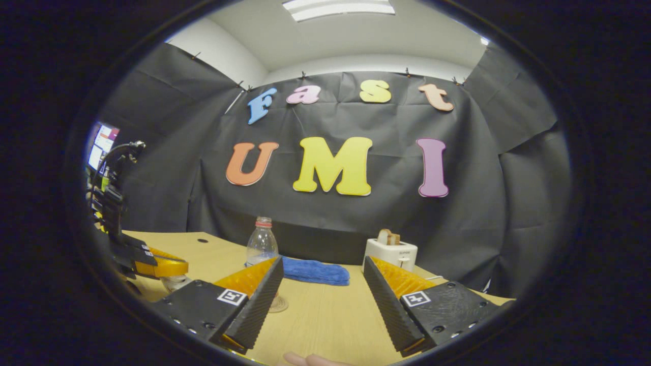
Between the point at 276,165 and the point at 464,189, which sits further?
the point at 276,165

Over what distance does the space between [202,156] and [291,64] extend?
100.05 inches

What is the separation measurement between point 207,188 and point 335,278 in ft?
3.181

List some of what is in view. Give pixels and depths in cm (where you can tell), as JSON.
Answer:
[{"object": "coaster", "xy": [278, 304], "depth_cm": 26.0}, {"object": "water bottle", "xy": [262, 243]}]

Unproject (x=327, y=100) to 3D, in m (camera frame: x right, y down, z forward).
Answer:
(0.006, -0.619, 0.907)

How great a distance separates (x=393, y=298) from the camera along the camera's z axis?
0.068 m

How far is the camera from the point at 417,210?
629 millimetres

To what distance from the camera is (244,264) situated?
0.477 metres

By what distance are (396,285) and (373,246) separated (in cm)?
48.6

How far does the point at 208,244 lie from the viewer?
57.4 centimetres

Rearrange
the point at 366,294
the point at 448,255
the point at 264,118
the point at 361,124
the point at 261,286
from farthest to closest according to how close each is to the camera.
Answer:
the point at 264,118
the point at 361,124
the point at 448,255
the point at 366,294
the point at 261,286

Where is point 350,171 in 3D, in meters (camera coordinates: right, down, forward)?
(0.109, -0.079, 0.735)

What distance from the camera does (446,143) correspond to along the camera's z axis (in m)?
0.637

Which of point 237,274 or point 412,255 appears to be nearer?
point 237,274

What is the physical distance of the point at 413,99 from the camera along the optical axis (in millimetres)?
773

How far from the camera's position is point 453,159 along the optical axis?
609 mm

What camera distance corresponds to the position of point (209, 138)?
1.004 m

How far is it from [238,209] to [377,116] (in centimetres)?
94.6
